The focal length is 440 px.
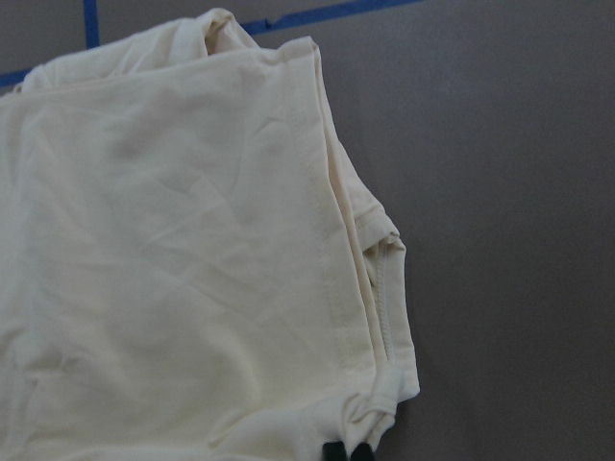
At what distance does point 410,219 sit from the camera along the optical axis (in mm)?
275

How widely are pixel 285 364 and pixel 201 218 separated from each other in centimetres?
10.0

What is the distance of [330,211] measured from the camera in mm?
261

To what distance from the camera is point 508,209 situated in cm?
26.9

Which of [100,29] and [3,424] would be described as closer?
[3,424]

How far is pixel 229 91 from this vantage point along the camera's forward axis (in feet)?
0.889

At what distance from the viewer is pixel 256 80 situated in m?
0.270

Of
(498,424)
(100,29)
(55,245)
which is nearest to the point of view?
(498,424)

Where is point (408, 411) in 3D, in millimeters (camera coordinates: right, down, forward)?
(57, 105, 255)

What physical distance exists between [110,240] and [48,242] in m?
0.036

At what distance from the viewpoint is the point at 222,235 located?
0.266 m

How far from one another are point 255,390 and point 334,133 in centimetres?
15.6

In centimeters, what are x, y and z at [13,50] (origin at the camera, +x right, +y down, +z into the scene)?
(-21.7, -13.2, 32.6)

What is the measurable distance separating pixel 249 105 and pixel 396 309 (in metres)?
0.150

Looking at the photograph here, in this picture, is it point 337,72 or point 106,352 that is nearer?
point 106,352

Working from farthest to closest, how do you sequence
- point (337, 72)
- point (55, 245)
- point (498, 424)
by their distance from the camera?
point (337, 72), point (55, 245), point (498, 424)

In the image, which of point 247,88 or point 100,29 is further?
point 100,29

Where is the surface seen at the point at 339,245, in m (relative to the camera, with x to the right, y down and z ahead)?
(0.018, 0.009, 0.257)

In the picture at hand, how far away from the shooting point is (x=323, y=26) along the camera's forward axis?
0.993 feet

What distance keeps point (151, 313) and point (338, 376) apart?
118mm

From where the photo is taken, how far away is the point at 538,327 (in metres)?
0.256

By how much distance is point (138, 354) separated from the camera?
0.266 meters

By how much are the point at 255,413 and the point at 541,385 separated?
0.161m
